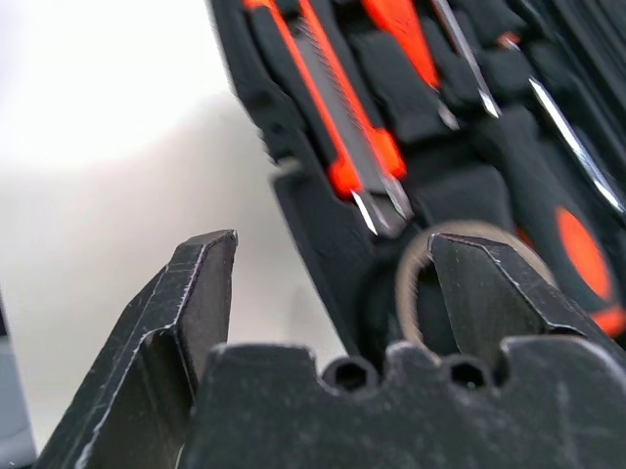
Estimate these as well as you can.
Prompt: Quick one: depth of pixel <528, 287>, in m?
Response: Roughly 0.068 m

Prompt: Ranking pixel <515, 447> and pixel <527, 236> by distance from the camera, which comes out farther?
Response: Pixel <527, 236>

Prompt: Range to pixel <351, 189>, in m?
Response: Roughly 0.148 m

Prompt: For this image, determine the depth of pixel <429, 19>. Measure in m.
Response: Roughly 0.169 m

